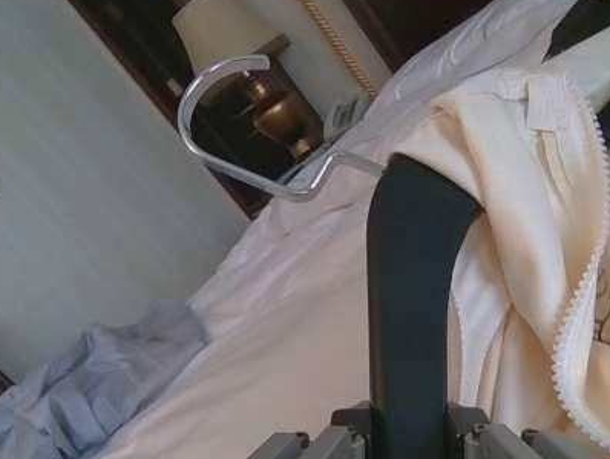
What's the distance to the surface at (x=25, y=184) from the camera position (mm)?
3140 millimetres.
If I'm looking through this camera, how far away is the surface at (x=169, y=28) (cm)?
341.9 centimetres.
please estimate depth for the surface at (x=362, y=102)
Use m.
2.200 metres.
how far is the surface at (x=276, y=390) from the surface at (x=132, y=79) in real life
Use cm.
320.9 centimetres.
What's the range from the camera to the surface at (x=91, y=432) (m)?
0.817 metres.
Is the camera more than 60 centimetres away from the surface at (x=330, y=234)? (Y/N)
Y.
